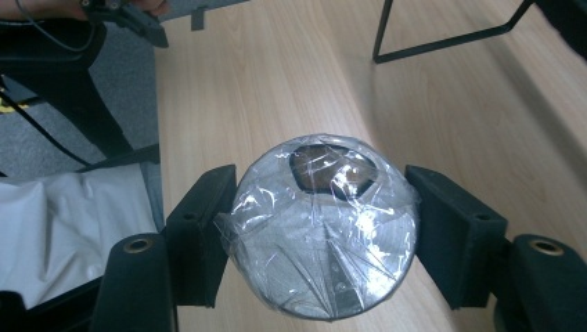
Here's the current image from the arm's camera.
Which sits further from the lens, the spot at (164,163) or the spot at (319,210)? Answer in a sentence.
Comparing the spot at (164,163) and the spot at (319,210), the more distant object is the spot at (164,163).
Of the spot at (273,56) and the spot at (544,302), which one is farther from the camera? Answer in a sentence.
Comparing the spot at (544,302) with the spot at (273,56), the object at greater depth is the spot at (273,56).
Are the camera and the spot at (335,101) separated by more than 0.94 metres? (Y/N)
N
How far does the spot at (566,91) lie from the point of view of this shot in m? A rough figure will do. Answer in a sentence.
As far as I can tell, the spot at (566,91) is 0.49 metres from the camera.
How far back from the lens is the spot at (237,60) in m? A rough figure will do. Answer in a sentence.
From the lens, the spot at (237,60) is about 0.58 metres away.
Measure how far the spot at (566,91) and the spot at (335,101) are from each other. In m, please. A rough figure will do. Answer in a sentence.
The spot at (566,91) and the spot at (335,101) sit about 0.37 metres from each other.
